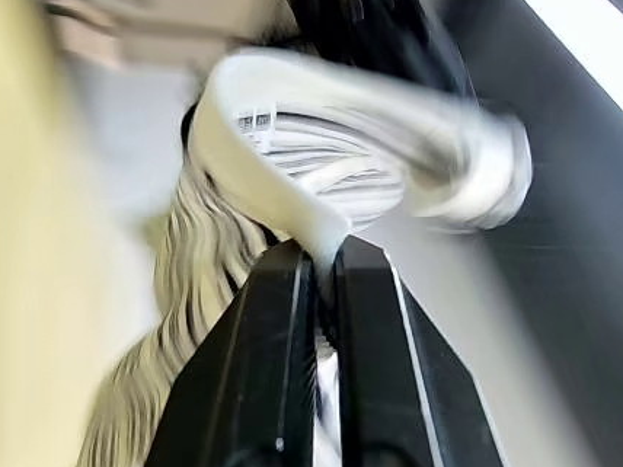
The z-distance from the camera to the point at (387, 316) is 6.7 cm.
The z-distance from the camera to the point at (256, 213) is 10.1 cm.
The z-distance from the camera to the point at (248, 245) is 10.9 cm.
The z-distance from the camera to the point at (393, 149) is 14.0 cm.
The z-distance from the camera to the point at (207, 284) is 11.8 cm.
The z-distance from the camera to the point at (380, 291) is 7.2 cm.
